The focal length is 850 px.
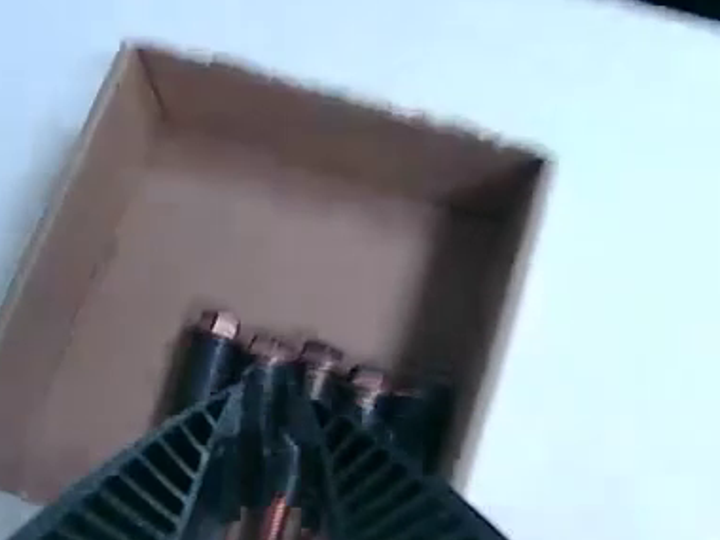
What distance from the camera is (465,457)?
0.246 meters

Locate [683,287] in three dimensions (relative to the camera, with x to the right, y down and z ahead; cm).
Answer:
(11.6, 0.6, 31.5)

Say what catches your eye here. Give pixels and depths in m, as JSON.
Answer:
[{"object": "box", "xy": [262, 235], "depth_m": 0.319}]

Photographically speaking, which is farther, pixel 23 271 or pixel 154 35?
pixel 154 35

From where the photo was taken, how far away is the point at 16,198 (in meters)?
0.322

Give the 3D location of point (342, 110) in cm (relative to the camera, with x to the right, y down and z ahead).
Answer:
(-0.6, -5.3, 28.8)

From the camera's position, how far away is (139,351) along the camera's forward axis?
0.996 ft

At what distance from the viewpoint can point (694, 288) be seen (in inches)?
12.39

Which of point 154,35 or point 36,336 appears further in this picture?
point 154,35

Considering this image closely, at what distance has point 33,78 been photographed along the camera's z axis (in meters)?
0.340

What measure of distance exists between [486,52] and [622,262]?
9.9cm

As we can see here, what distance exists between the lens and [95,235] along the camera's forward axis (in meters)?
0.305

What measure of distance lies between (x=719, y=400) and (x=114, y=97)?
0.231 m

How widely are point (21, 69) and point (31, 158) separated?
1.59 inches

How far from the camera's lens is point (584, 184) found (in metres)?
0.327

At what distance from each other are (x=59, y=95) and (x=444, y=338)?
0.588 ft

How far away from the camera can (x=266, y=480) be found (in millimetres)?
127
